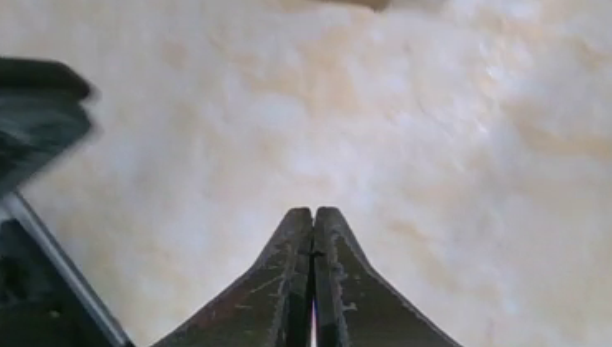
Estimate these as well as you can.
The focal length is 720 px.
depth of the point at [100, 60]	0.440 metres
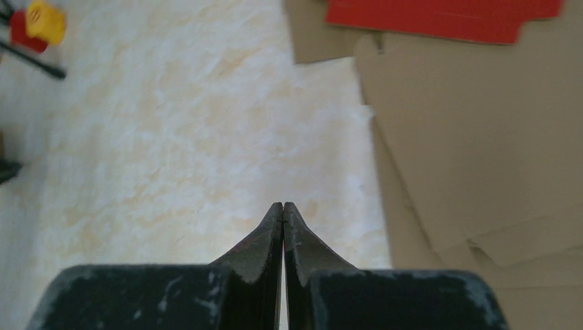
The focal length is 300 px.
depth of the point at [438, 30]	0.280 metres
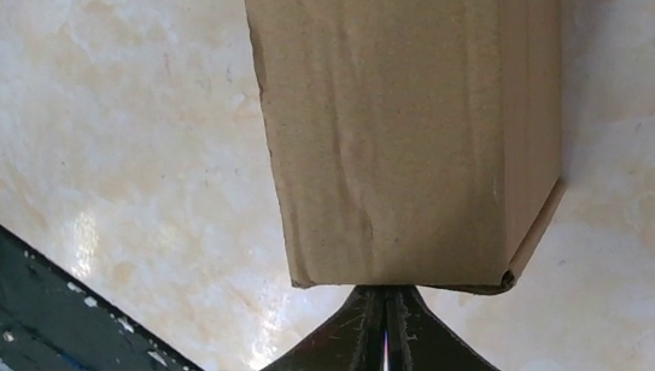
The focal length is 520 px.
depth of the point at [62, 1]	0.302 metres
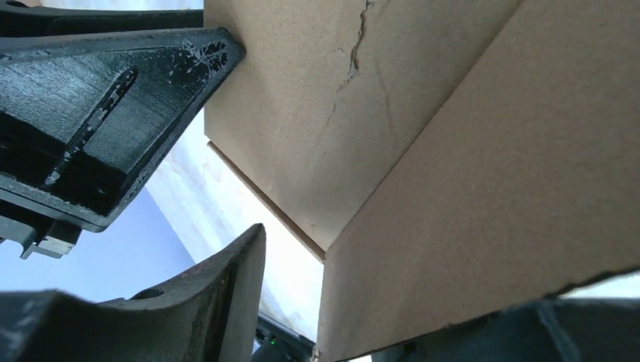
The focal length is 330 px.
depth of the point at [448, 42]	0.067 metres
